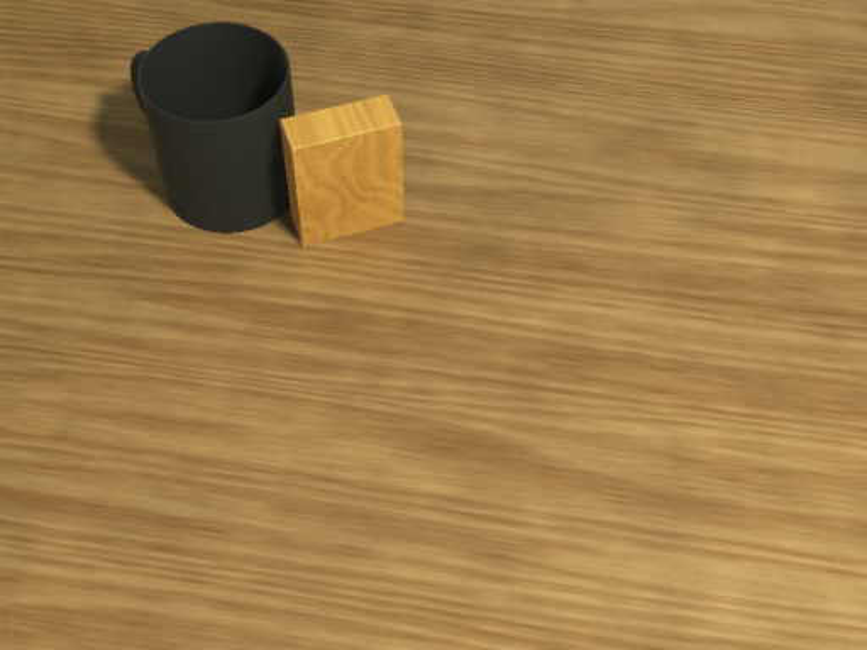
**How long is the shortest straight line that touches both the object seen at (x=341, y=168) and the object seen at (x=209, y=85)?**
0.6cm.

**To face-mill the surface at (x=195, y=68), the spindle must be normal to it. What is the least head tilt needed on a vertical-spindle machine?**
90°.

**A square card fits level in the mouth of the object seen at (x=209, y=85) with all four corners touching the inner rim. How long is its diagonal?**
8.8cm.

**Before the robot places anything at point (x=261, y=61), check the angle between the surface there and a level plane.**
90°.

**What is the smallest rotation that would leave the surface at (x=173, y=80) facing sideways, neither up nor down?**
0°.

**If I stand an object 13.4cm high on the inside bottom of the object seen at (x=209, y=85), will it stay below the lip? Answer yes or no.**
No.

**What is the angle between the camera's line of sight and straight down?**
38°.

